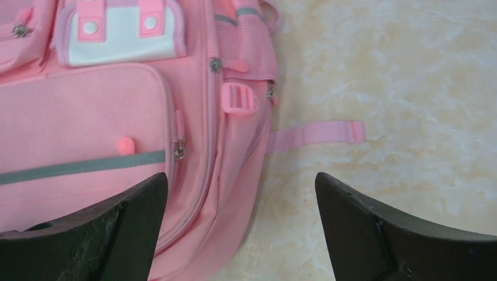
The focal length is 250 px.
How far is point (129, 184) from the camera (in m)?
0.20
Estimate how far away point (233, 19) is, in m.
0.28
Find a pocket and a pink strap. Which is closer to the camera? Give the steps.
Pocket: pixel (111, 31), depth ≈ 24.0 cm
Pink strap: pixel (328, 131), depth ≈ 30.6 cm
Depths: 24.0 < 30.6
Answer: pocket
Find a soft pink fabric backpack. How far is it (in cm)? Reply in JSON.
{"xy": [139, 77], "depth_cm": 22.2}
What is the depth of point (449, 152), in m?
0.28
